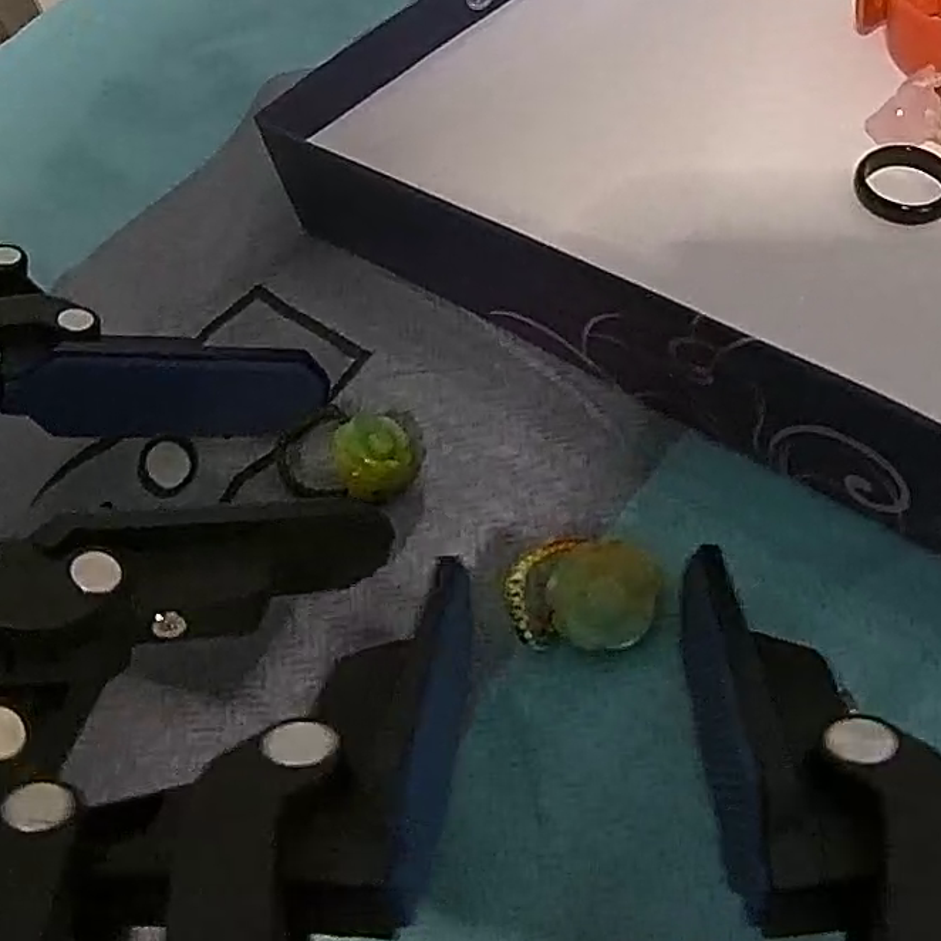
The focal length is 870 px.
Compute the depth of the green stone at column 601, row 592 in camera coordinates.
A) 12.0 centimeters
B) 6.8 centimeters
-> A
the green stone at column 601, row 592, width
(Unit: centimetres)
-> 1.7 centimeters
